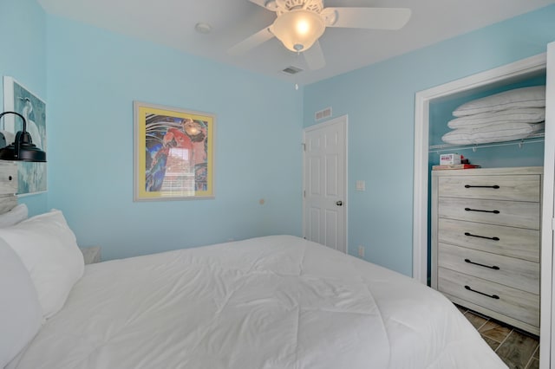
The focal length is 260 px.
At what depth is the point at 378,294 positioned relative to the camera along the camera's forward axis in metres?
1.17

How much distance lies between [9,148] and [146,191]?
1.45m

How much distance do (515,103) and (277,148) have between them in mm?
2466

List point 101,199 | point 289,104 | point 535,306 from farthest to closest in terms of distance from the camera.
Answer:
point 289,104
point 101,199
point 535,306

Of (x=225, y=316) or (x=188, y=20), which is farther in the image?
(x=188, y=20)

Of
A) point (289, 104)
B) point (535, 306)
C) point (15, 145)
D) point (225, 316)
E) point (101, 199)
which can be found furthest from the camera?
point (289, 104)

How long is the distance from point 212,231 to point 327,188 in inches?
62.8

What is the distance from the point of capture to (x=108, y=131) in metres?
2.46

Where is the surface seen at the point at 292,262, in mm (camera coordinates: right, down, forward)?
(96, 490, 1623)

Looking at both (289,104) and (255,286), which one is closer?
(255,286)

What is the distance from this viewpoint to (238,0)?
6.40ft

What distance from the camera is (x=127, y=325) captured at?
3.09 ft

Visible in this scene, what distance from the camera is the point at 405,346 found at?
91cm

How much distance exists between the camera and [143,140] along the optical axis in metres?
2.62

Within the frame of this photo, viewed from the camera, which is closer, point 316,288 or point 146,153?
point 316,288

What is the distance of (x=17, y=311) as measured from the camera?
2.50 feet

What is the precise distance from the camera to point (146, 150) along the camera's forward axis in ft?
8.66

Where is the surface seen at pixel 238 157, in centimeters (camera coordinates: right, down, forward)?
(-49, -35, 327)

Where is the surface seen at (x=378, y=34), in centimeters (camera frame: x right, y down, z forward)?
(92, -137, 234)

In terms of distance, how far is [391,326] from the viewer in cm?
95

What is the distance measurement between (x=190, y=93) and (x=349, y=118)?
1.90 metres

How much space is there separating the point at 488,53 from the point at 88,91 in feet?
11.5

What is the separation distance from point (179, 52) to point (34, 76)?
1.31 metres
